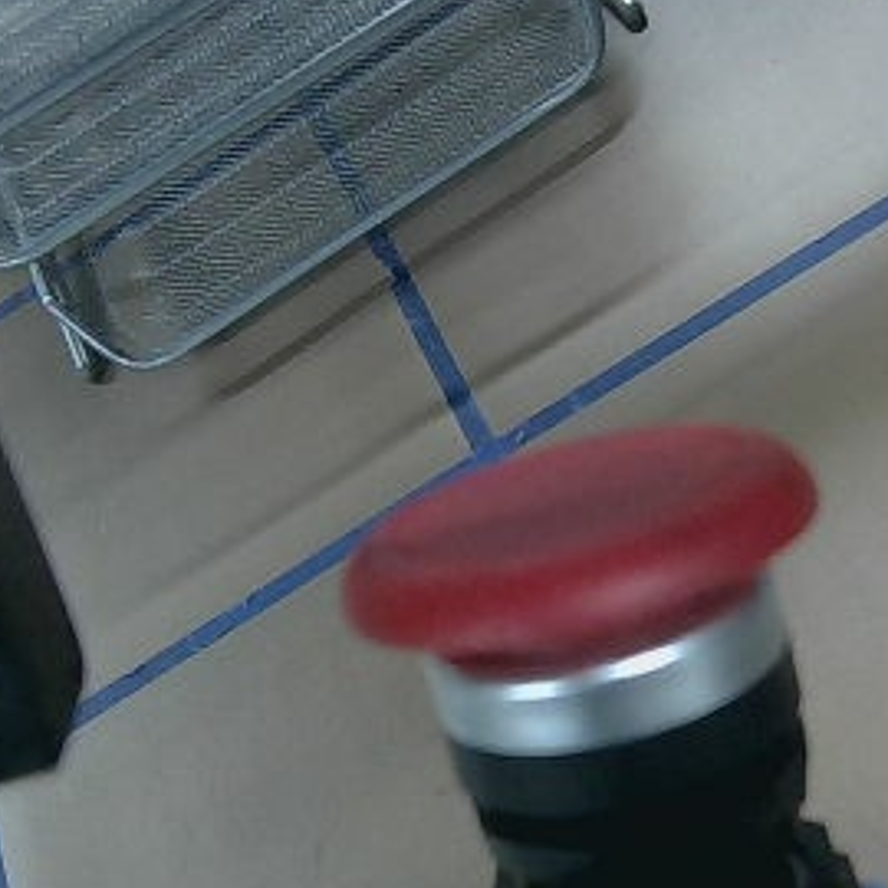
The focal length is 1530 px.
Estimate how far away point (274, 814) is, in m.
0.54
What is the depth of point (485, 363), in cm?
60.2
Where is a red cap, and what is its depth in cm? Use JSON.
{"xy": [570, 557], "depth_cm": 11.0}
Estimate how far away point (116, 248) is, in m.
0.70
